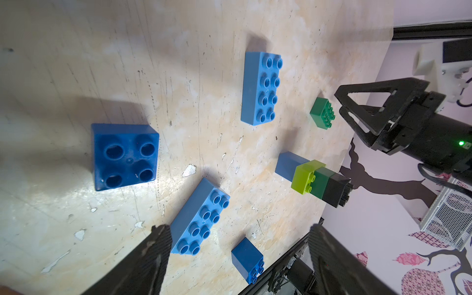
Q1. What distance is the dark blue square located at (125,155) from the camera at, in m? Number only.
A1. 0.092

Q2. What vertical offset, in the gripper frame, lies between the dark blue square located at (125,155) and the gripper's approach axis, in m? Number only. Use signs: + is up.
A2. +0.040

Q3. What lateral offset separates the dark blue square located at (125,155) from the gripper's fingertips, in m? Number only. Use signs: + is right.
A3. -0.063

